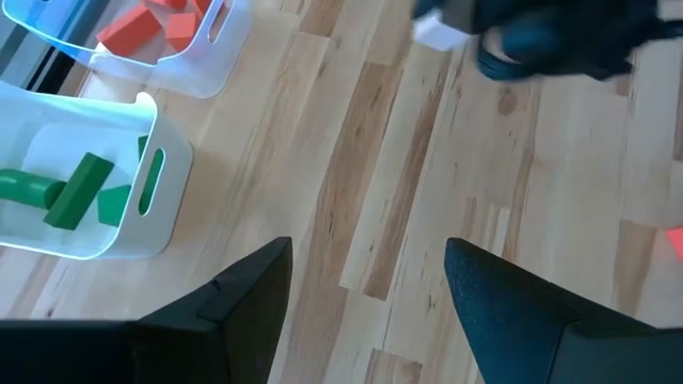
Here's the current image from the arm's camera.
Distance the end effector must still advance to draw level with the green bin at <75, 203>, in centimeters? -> 20.7 centimeters
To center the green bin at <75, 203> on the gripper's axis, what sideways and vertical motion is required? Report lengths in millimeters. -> left 268 millimeters, down 64 millimeters
